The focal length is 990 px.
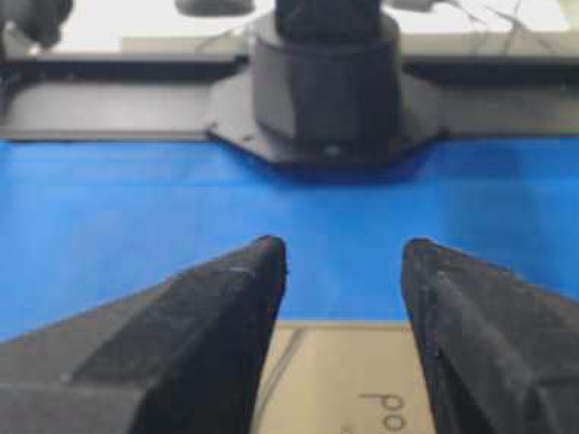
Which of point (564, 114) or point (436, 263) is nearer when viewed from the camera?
point (436, 263)

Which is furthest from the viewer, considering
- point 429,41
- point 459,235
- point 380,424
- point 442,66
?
point 429,41

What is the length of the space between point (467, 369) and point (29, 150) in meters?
0.63

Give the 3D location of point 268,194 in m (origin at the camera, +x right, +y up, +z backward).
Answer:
(-0.014, 0.014, -0.644)

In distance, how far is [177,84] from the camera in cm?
81.5

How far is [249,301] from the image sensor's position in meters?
0.14

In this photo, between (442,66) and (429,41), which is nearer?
(442,66)

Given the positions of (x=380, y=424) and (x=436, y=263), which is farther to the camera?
(x=380, y=424)

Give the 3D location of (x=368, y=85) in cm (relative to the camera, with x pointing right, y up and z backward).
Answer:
(5.3, 8.8, -66.1)

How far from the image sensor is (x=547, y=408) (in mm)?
81

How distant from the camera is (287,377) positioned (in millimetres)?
475

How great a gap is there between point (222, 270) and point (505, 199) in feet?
1.70

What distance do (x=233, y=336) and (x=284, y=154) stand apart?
0.55 metres

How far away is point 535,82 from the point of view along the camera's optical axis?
0.78 metres

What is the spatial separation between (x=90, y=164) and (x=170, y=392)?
60.6 cm

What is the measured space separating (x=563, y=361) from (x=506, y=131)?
0.64 metres

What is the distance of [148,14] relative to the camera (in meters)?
1.16

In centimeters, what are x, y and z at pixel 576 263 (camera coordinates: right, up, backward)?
(16.5, -2.7, -56.1)

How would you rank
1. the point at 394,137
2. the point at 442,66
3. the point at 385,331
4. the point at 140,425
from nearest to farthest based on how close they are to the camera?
the point at 140,425 < the point at 385,331 < the point at 394,137 < the point at 442,66

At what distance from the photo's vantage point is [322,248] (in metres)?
0.59

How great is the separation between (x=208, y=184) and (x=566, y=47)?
597 millimetres

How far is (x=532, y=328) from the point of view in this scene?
10.1 cm

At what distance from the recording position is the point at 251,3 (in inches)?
46.06
